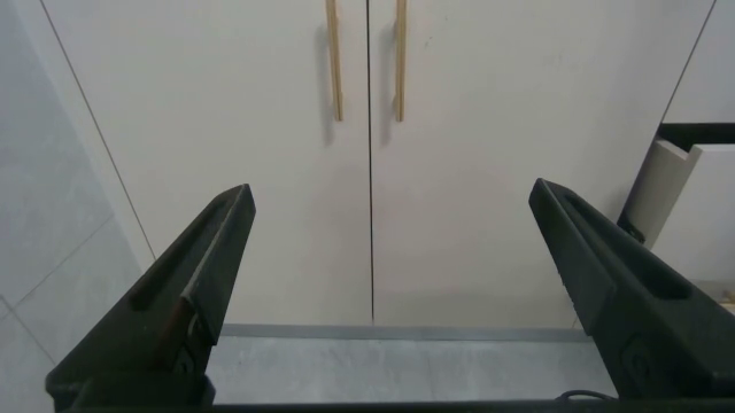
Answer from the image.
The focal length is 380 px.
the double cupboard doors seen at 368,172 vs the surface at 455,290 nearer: The double cupboard doors seen at 368,172.
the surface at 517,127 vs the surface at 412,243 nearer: The surface at 517,127.
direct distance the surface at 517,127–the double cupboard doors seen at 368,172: 22.1 cm.
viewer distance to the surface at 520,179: 56.5 cm.
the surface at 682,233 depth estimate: 54.8 cm.
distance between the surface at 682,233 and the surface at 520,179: 25.0 cm.
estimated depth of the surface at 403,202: 59.5 cm.
